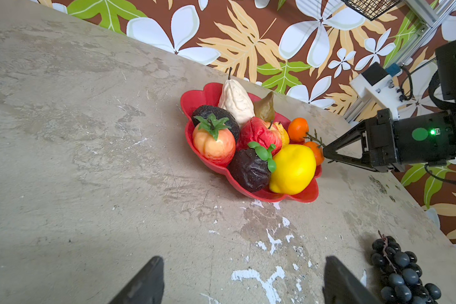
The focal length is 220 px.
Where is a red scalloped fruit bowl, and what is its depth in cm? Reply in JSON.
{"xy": [195, 98], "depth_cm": 34.4}
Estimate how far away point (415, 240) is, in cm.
47.0
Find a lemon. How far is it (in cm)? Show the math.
Pixel: (295, 162)
Edge pixels: (289, 194), (297, 144)
Size in the image = sqrt((297 - 289)^2 + (194 - 144)^2) = 51 px
Physical size ≈ 7.0 cm
Distance from the camera = focal length * physical size / size in the image = 220 * 7.0 / 51 = 30.2 cm
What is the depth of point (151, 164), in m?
0.28
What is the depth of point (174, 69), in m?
0.47
